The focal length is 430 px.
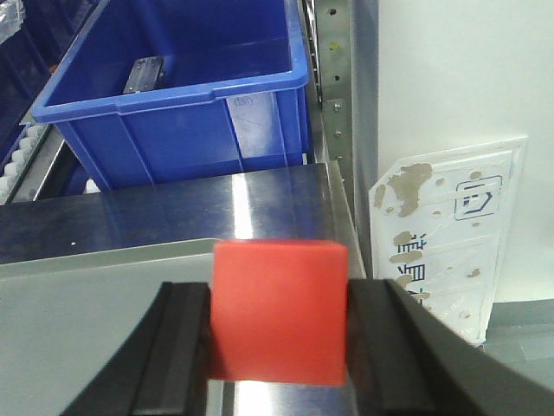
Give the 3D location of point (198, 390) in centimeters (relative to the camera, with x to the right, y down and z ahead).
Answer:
(-1.6, 4.1, 8.9)

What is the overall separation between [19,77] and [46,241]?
46.5 cm

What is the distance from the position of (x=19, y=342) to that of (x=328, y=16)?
53.5 cm

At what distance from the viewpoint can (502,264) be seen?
104.9 cm

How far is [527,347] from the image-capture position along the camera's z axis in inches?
45.45

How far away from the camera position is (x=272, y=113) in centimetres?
53.6

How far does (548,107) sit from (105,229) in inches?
30.51

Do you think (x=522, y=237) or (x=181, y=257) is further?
(x=522, y=237)

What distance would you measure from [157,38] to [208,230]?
56.7cm

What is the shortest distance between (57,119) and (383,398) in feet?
1.798

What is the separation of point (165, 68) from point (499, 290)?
3.202ft

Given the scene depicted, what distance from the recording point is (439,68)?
72.7 cm

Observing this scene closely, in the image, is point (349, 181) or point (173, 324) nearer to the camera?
point (173, 324)

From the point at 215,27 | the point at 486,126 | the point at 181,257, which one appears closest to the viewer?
the point at 181,257

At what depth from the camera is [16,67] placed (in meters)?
0.834

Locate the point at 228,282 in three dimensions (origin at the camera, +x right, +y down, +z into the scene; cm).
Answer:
(-1.1, 2.2, 10.4)

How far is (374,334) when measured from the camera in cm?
9.2

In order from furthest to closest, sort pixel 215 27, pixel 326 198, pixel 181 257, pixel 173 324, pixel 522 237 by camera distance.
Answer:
1. pixel 522 237
2. pixel 215 27
3. pixel 326 198
4. pixel 181 257
5. pixel 173 324

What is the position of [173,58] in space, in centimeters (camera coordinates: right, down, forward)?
(-21.9, -28.9, 92.2)

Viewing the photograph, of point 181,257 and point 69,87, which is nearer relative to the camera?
point 181,257

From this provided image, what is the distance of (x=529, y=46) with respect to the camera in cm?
70.9

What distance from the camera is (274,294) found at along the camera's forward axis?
10.3cm

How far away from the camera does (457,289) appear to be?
40.61 inches
